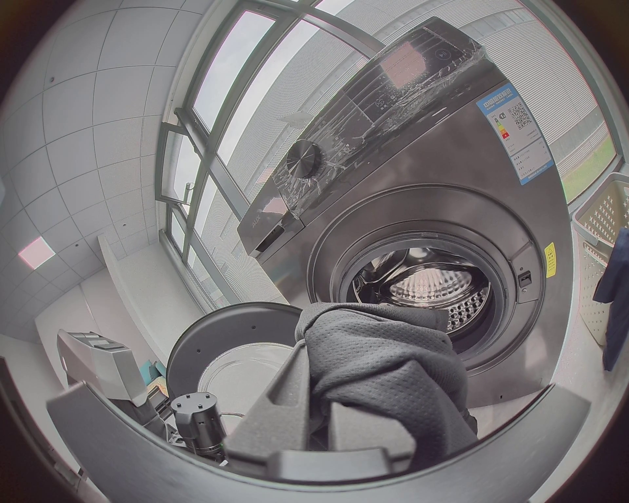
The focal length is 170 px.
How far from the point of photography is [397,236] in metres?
0.23

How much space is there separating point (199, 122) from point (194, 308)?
3.34 meters

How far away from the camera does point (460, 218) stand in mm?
178

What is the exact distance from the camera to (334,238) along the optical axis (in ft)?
0.96

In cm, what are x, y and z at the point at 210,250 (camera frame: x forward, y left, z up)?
(233.1, 158.5, 0.7)

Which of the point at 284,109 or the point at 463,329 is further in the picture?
the point at 284,109

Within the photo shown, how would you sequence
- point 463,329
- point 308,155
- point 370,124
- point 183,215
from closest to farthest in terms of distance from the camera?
point 370,124 < point 308,155 < point 463,329 < point 183,215

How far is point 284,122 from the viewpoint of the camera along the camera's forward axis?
0.98 meters

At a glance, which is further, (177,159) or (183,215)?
(183,215)

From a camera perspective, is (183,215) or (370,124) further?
(183,215)

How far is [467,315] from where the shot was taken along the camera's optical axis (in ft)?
1.26

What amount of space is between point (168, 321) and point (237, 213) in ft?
9.79

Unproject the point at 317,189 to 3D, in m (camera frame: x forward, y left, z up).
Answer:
(0.254, -0.004, 0.095)

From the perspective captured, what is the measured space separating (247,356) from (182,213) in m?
3.18

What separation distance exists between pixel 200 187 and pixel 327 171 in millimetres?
2166

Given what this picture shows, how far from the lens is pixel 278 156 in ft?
3.70

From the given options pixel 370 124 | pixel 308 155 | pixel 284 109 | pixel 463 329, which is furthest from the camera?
pixel 284 109

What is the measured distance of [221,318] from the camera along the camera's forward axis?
303 mm

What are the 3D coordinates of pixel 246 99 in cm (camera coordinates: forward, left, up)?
(102.2, 54.7, 121.5)

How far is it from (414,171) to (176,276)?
4.21 metres

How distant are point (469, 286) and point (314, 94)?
1241 millimetres

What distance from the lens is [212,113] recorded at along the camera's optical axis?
1241 mm

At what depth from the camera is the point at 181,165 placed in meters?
1.82
